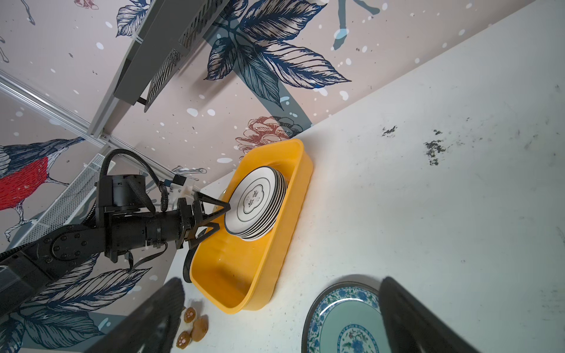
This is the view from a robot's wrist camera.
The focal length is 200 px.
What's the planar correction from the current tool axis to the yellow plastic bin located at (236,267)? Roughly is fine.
left by 10 centimetres, then down by 31 centimetres

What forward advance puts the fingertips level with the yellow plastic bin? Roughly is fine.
roughly 27 centimetres

